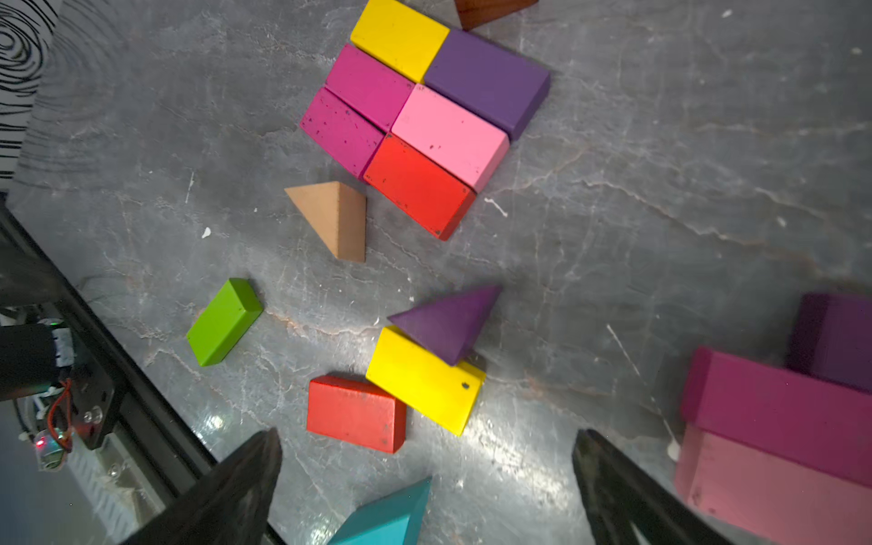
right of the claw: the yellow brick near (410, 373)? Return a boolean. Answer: false
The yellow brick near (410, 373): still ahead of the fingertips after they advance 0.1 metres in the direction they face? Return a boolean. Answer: false
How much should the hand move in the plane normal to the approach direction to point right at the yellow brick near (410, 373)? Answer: left: 0.010 metres, then down: 0.031 metres
